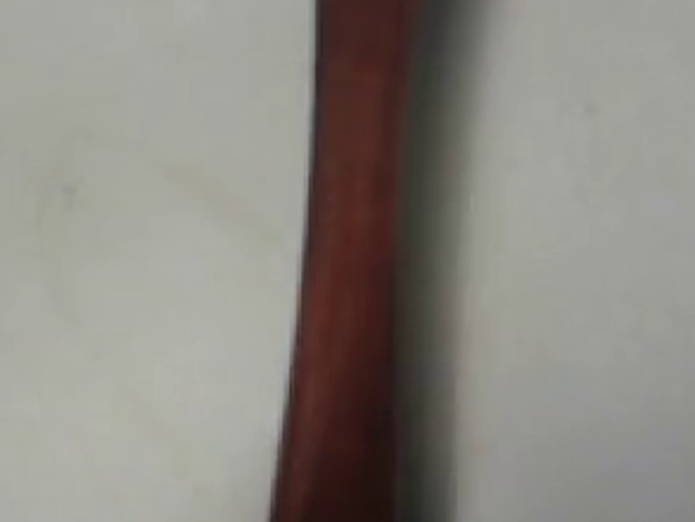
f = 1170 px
Q: how far away is point x=193, y=361 from the camera in this shot
Tell me briefly.
A: Roughly 11.7 cm.
Q: From the viewpoint of this shot, is point x=456, y=492 under 5 cm away? Reply YES or NO.
A: NO
Q: How big is the depth gap between point x=69, y=447 and point x=587, y=48? Tell me briefly.
A: Something like 2.5 cm.
